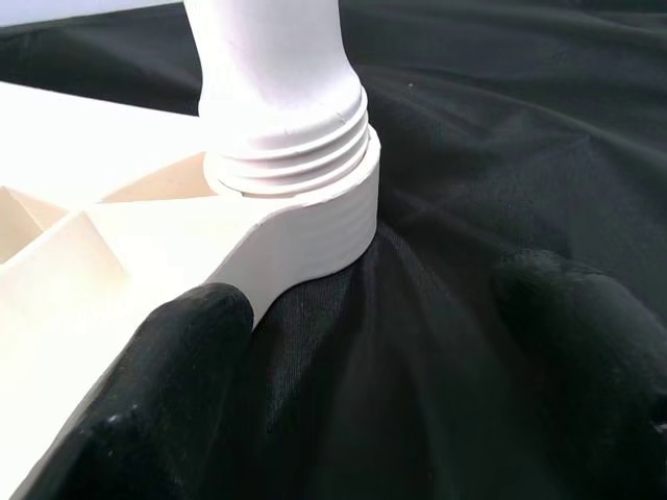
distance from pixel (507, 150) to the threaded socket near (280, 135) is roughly 4 inches
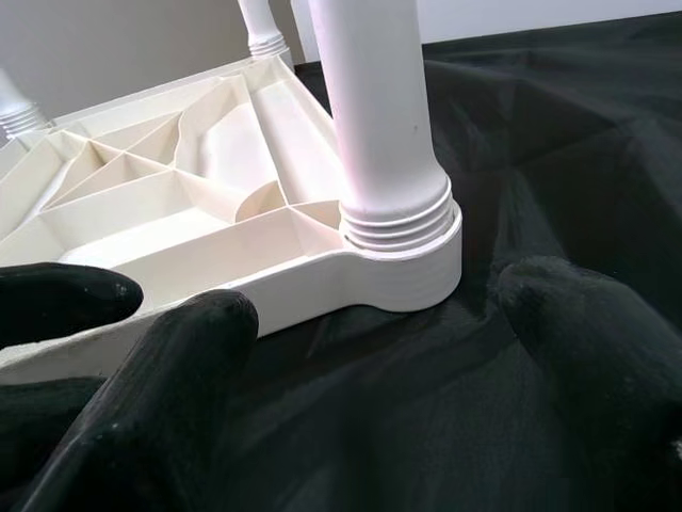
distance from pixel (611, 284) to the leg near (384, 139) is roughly 3 inches
